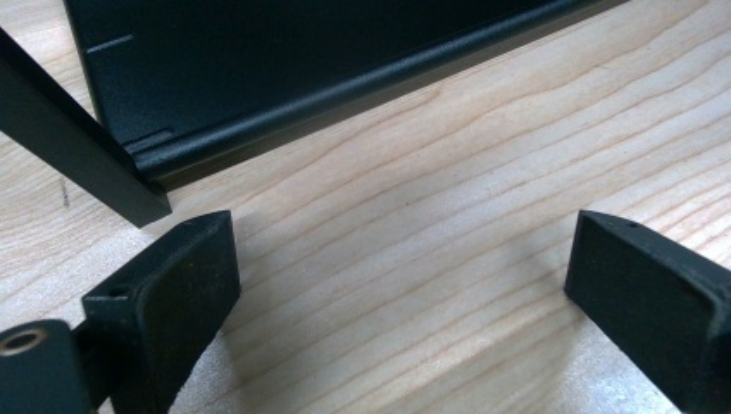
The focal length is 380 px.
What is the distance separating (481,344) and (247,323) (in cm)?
7.1

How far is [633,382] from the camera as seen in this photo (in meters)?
0.11

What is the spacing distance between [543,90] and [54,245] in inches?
7.62

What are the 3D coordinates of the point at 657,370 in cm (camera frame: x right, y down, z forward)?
(5.4, 3.0, 6.9)

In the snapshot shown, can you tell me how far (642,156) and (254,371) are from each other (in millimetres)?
158

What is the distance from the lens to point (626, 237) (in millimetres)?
74

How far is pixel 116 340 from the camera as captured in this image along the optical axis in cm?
6.1

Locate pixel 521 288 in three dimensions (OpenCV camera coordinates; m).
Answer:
(0.050, 0.026, 0.119)

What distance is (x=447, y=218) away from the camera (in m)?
0.13

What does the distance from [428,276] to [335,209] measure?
1.55 inches

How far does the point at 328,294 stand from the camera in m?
0.12

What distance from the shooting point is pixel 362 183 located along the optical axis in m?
0.14

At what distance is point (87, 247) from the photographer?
127 millimetres

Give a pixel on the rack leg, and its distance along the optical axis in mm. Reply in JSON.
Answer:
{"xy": [76, 156], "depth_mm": 92}

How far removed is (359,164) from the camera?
0.464 ft

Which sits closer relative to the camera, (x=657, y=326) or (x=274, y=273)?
(x=657, y=326)

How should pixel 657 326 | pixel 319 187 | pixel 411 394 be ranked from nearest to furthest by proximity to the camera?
pixel 657 326, pixel 411 394, pixel 319 187

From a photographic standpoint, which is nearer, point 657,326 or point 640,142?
point 657,326
